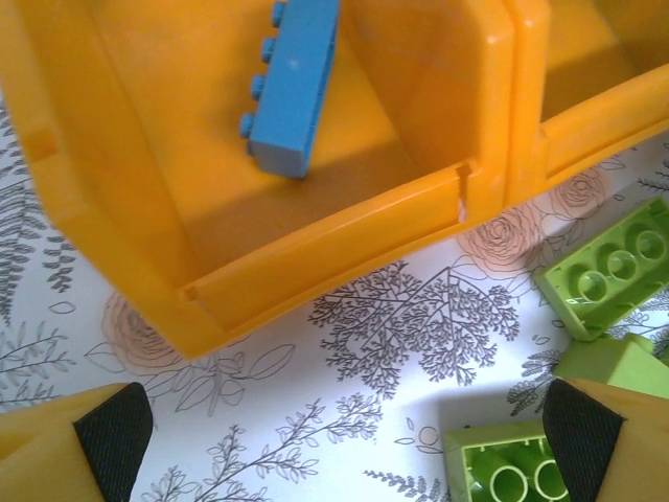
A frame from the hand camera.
Measured left/right from the fingertips, the orange bin at (465,105) sits 3.6 centimetres to the right.
The horizontal and vertical correction to target the blue lego at (279,131) is 2.2 centimetres to the left and 4.8 centimetres up.
The estimated depth of the blue lego at (279,131) from the camera is 14.1 centimetres.
